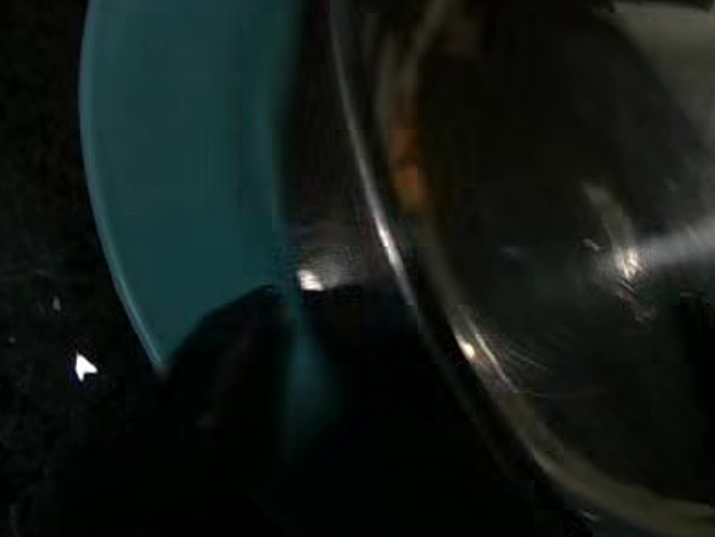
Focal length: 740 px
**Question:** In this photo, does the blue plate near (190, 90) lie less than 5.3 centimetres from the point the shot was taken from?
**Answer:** no

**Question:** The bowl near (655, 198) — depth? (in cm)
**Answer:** 15.2

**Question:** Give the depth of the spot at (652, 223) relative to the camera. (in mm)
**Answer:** 150

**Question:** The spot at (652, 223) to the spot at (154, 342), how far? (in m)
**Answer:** 0.102

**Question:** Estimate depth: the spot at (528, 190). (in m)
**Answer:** 0.139

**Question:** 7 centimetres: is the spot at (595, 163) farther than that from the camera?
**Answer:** yes

